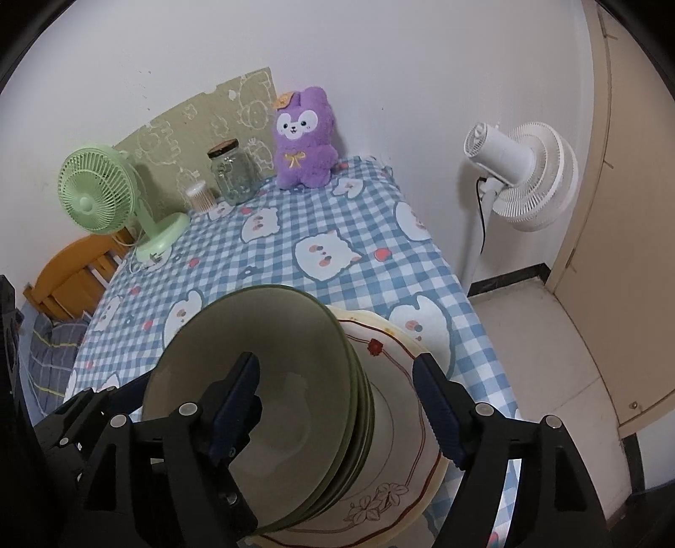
What's the distance to the white fan located at [522, 173] from the camera position in mm?
423
What's the distance to the point at [454, 291] from the camera position in mm?
267
What's the distance to the cream floral plate located at [396, 485] from the camera position in mm?
122
What's the distance to the point at [517, 114] from the camera position in mm?
483
